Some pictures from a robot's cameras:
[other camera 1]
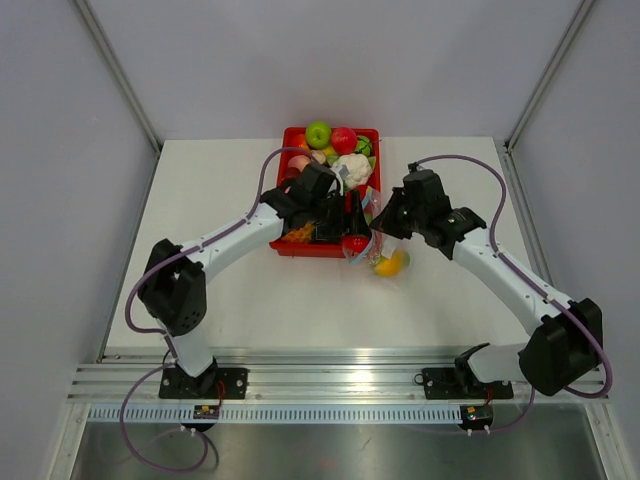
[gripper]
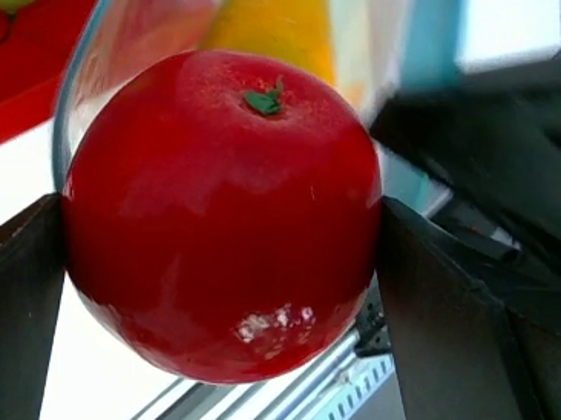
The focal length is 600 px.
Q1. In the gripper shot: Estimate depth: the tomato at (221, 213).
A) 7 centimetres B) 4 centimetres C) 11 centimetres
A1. C) 11 centimetres

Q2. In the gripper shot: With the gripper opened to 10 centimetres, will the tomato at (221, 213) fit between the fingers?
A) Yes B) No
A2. A) Yes

